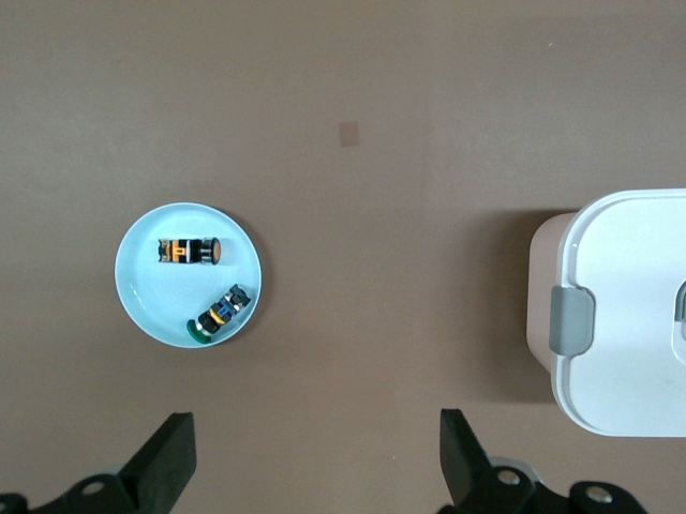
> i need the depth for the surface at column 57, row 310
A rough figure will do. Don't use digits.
Five hundred forty-eight millimetres.
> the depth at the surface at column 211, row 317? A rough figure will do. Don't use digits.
Five hundred ten millimetres.
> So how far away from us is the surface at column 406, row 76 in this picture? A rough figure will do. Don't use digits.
Five hundred three millimetres.
